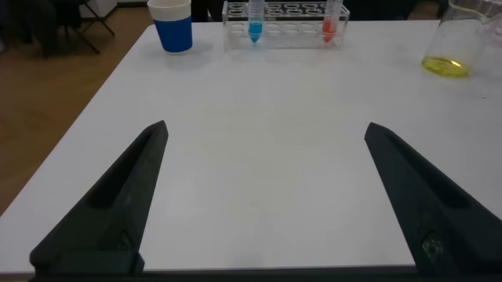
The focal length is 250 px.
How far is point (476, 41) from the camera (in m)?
0.38
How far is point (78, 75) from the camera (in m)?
1.87
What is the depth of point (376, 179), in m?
0.28
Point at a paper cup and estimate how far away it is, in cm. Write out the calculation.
Position in the image: (169, 11)
Edges: (156, 26), (191, 25)
Span in pixels = √((191 - 156)² + (26 - 25)²) = 35 px
Physical span ≈ 6.2 cm
Depth = focal length × physical span / span in pixels = 250 × 6.2 / 35 = 44.3 cm
